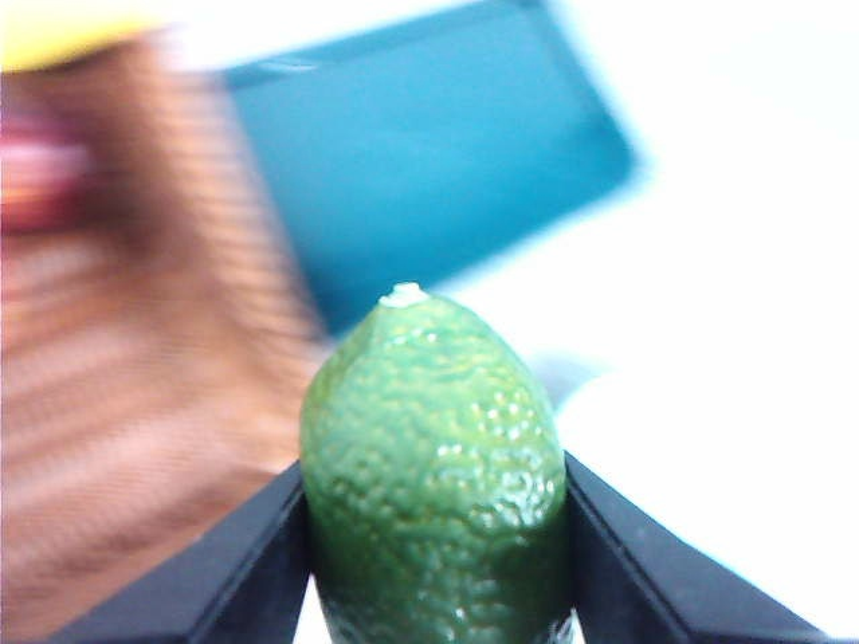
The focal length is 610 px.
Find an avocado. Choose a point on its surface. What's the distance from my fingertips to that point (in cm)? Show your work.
Where the fingertips would meet: at (444, 469), depth ~ 12.3 cm
Avocado: at (436, 470), depth ~ 8.9 cm
Forward = object depth - fingertip depth = 8.9 - 12.3 = -3.4 cm
Right of the fingertips ~ -0.1 cm
Down from the fingertips ~ -0.8 cm
Straight-line distance = sqrt(forward**2 + right**2 + down**2) = sqrt((-3.4)**2 + (-0.1)**2 + (-0.8)**2) = 3.5 cm
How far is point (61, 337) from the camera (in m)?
0.272
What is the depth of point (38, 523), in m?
0.253
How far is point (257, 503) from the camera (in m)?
0.099
